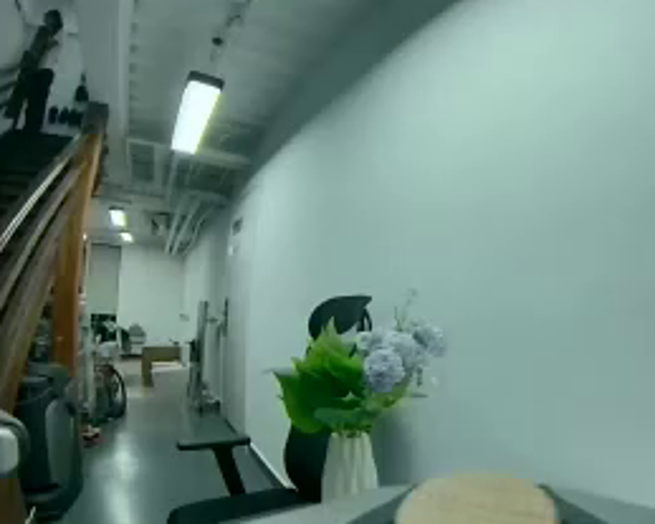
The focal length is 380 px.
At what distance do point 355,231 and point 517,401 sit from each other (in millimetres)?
1000

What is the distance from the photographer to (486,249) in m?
0.89

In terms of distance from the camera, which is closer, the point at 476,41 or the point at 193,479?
the point at 476,41

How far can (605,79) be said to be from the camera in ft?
2.05

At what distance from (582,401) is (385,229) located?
3.008 ft

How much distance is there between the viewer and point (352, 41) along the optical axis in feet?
6.63

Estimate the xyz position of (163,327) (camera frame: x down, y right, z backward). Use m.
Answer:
(0.842, -2.286, -5.483)

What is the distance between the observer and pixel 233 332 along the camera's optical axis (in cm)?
369.2

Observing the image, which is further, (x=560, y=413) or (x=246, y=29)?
(x=246, y=29)

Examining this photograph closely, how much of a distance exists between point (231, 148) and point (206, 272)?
1861 millimetres

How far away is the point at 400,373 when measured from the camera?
15.23 inches

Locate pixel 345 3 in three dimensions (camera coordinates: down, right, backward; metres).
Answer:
(-1.359, 0.000, -1.927)

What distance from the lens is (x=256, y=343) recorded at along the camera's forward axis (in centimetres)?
288.7

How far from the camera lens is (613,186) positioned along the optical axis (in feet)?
1.92

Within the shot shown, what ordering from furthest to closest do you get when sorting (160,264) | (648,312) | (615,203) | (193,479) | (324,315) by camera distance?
(160,264) → (193,479) → (324,315) → (615,203) → (648,312)

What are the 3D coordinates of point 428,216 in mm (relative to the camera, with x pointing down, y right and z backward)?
(-142, 296, -1135)

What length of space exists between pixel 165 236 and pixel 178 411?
2429mm

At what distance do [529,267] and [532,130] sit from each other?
1.110ft

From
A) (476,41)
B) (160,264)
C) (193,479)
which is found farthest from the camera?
(160,264)

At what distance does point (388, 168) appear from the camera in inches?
55.71

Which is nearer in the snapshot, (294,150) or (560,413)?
(560,413)

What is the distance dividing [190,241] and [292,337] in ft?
13.01

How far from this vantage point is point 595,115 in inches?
25.20
